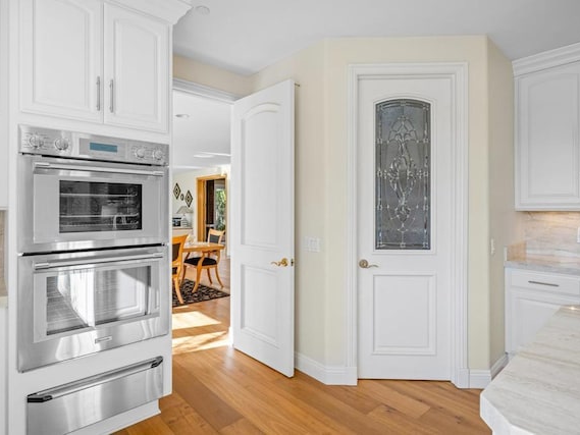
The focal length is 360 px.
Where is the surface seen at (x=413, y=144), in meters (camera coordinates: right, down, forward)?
(0.93, -0.55, 2.71)

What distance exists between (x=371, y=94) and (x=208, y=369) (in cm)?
251

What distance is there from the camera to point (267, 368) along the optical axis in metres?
2.94

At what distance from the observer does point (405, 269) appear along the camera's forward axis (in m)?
2.70

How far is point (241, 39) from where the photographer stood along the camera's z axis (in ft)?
8.87

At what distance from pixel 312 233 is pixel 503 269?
5.08 ft

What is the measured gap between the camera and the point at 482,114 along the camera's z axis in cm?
258

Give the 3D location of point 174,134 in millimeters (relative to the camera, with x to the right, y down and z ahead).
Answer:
(-1960, -1406, 6169)

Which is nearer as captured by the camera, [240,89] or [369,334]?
[369,334]

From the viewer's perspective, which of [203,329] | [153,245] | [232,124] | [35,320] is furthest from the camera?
[203,329]

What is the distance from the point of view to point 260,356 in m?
3.03

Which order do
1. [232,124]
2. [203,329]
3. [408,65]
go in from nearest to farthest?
[408,65] < [232,124] < [203,329]

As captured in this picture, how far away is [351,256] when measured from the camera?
267 cm

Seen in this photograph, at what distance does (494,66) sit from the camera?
2.71 meters

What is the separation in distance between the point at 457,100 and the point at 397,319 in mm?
1668

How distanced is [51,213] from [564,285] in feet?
10.9

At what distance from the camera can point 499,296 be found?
2809 mm

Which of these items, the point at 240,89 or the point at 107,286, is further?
the point at 240,89

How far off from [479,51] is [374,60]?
74cm

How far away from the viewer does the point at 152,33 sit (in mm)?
2086

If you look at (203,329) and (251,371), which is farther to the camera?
(203,329)

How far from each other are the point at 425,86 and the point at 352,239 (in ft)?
4.14

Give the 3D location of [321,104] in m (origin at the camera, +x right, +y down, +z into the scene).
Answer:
(0.24, -0.85, 2.72)
